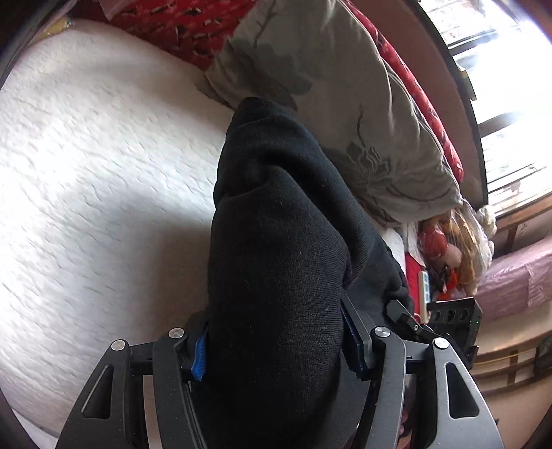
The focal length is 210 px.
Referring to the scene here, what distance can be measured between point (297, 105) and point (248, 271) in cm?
28.8

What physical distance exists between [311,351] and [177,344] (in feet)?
0.168

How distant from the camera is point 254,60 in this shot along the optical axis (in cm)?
21.8

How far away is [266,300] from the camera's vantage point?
0.247 ft

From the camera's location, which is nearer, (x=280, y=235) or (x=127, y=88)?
(x=280, y=235)

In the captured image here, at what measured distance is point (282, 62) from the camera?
217mm

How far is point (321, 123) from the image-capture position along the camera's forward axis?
0.296 m

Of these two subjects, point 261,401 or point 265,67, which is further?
point 265,67

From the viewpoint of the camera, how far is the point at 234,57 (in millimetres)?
211

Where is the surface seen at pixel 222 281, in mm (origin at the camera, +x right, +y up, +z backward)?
(-22, -19, -81)

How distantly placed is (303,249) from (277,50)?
27.3 centimetres

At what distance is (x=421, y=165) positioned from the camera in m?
0.291

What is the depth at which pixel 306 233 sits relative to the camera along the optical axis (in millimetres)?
87

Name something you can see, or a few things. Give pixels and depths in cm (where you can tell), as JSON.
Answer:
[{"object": "black knit pants", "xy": [276, 241], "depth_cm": 8.2}, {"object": "white bed cover", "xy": [86, 172]}, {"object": "grey flower-print pillow", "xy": [328, 86], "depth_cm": 23.1}]

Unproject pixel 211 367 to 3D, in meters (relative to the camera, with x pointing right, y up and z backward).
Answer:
(-0.028, -0.056, -0.073)

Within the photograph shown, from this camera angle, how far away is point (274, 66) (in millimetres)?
226

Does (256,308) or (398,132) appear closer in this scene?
(256,308)
